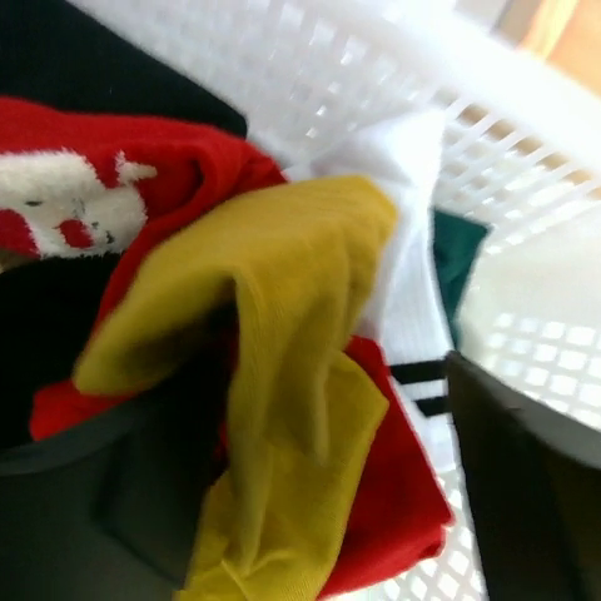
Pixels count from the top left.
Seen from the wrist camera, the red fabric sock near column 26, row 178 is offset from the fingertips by 7 centimeters left.
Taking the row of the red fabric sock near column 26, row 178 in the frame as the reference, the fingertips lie below it.
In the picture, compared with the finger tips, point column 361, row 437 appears lower.
